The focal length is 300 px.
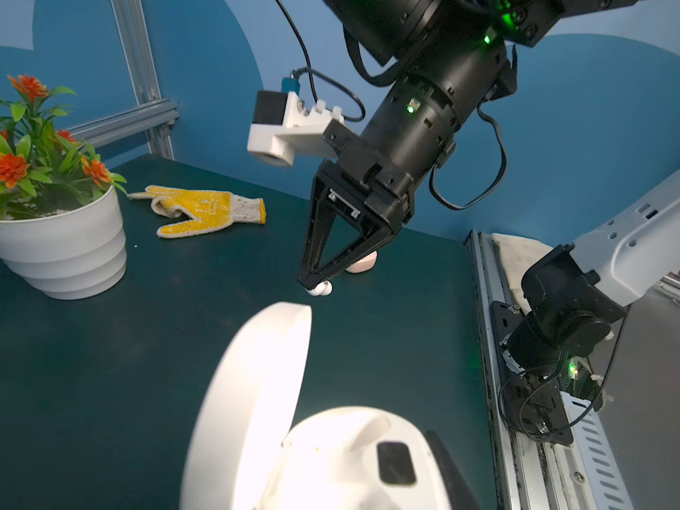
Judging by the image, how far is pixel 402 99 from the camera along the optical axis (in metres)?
0.205

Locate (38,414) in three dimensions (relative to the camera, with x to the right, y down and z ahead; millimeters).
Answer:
(-275, 136, 265)

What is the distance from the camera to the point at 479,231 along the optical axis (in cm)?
63.5

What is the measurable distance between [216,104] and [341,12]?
1.685 feet

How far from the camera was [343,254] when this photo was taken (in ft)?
0.732

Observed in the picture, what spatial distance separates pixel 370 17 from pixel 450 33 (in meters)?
0.051

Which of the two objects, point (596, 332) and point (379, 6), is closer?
point (379, 6)

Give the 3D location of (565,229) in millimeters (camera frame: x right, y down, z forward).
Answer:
(454, -46, 593)

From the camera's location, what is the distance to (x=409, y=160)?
203 millimetres

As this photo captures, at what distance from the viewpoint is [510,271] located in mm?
525

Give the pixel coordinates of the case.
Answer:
[343, 461]

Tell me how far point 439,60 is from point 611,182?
0.539 metres

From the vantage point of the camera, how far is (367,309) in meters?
0.424

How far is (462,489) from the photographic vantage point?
0.065 m

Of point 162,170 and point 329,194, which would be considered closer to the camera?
point 329,194

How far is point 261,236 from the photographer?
0.512 m

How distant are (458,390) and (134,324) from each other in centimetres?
39.5

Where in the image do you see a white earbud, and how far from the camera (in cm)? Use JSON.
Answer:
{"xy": [321, 289], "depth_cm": 24.5}

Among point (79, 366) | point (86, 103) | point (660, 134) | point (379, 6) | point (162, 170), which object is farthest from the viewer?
point (162, 170)
